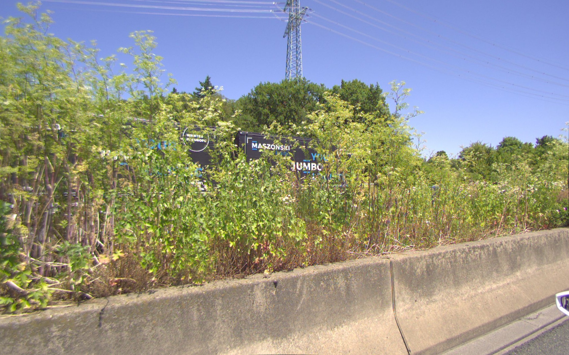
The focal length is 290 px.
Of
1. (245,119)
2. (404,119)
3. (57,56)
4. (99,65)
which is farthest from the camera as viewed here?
(245,119)

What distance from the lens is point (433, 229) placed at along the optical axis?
4.26 m

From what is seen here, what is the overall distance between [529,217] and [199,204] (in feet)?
16.7

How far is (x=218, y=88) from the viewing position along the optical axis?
8.52ft

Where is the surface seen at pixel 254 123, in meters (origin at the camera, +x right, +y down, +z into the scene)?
(-5.59, -9.43, 50.64)

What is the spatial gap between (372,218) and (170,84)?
245 cm

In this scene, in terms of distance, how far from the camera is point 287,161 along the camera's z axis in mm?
3575

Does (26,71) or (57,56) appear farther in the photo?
(57,56)

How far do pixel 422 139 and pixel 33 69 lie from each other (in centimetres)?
352

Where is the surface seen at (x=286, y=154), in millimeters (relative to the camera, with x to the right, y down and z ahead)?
(-7, -296, 3540)

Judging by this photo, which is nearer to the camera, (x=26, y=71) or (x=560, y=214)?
(x=26, y=71)

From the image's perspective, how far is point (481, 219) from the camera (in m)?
4.49

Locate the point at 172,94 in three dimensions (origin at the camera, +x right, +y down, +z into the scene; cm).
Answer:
(-93, -67, 236)

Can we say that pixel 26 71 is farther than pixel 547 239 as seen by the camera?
No

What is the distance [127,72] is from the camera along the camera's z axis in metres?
2.15

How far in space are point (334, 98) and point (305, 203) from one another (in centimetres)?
107

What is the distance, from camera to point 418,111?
323cm

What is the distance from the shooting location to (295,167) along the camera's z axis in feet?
10.7

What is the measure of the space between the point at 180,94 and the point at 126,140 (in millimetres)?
547

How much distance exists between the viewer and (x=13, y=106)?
1777mm

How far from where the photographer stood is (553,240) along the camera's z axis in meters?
4.41

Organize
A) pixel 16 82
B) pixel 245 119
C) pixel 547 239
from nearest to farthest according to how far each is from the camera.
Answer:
pixel 16 82 < pixel 547 239 < pixel 245 119

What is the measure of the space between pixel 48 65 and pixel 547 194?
6.62m
